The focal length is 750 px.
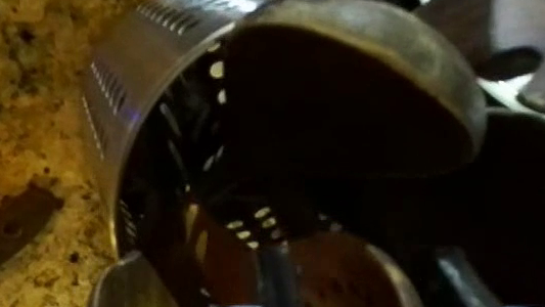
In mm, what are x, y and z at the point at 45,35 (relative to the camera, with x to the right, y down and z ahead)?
(-110, -57, 366)

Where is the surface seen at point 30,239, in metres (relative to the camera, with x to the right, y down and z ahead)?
(-0.125, 0.045, 0.379)

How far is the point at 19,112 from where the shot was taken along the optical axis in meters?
0.370

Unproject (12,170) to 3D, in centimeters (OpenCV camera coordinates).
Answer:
(-13.2, 0.9, 37.6)

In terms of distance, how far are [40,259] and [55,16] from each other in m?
0.125

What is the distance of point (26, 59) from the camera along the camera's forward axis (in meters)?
0.365

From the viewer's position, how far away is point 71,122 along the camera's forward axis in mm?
378

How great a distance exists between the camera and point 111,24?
14.69 inches

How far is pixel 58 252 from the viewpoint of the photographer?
0.391 m

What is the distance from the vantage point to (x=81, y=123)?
0.368m

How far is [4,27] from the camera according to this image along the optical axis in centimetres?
35.9

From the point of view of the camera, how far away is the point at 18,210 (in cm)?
37.4

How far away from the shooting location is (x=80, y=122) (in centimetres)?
36.8
